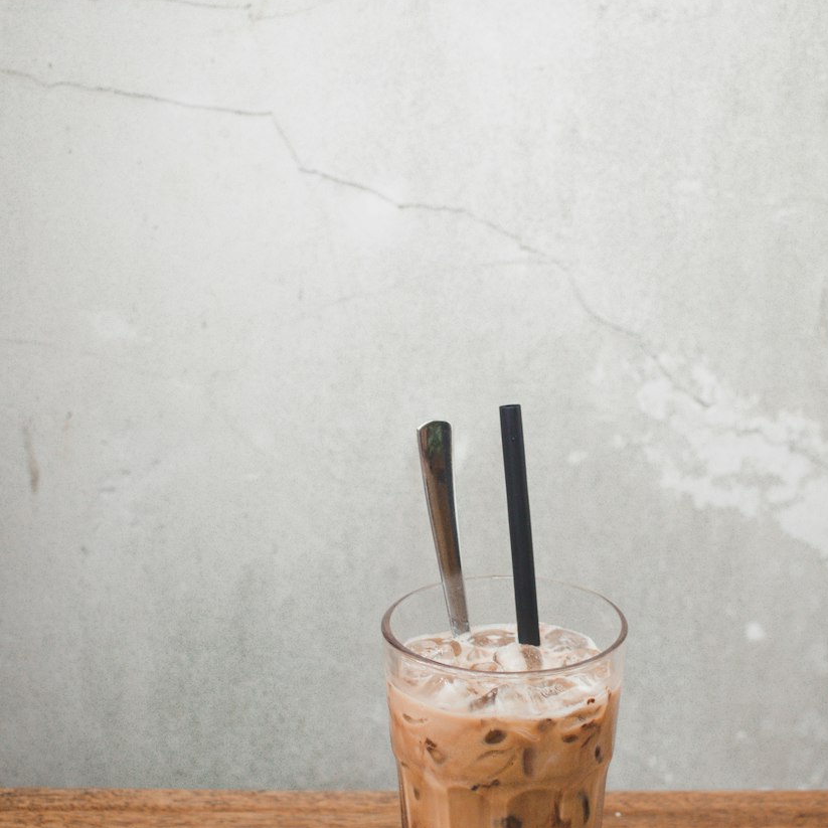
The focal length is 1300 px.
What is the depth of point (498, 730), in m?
0.450
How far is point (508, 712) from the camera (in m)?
0.451
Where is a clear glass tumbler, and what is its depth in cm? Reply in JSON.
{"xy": [503, 788], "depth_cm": 45.7}
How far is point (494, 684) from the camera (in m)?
0.449
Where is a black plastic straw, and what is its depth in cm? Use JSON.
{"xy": [519, 524], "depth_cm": 47.0}
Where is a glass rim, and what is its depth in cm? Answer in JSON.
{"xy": [507, 674], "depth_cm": 44.5}
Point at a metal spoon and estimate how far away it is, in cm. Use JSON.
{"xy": [444, 517], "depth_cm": 47.7}
